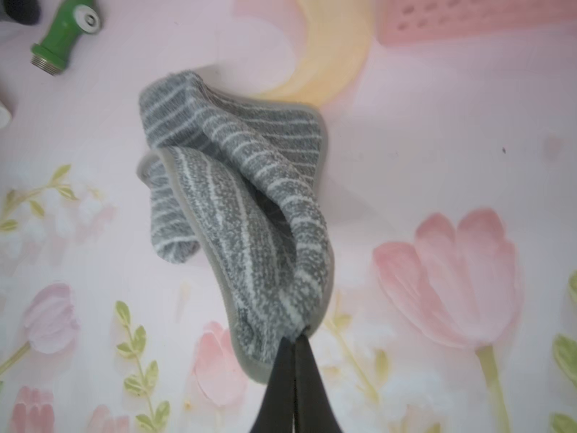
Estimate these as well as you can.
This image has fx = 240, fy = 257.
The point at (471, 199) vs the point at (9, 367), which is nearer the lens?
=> the point at (471, 199)
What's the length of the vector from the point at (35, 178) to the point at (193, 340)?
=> approx. 26.3 cm
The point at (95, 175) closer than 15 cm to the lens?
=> no
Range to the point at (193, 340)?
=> approx. 23.1 cm
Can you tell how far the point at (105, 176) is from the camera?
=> approx. 26.8 cm
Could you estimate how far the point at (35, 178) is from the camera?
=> approx. 28.7 cm
